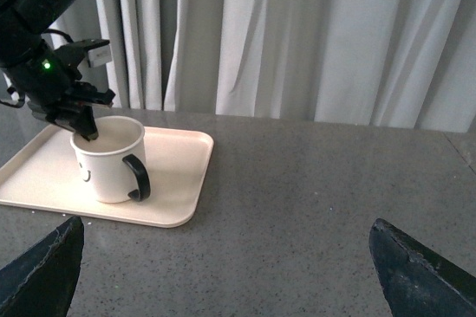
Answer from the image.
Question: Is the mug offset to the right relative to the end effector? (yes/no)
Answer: No.

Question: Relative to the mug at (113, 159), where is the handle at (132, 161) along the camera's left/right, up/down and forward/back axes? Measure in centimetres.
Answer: right 2.2, down 0.2, forward 0.7

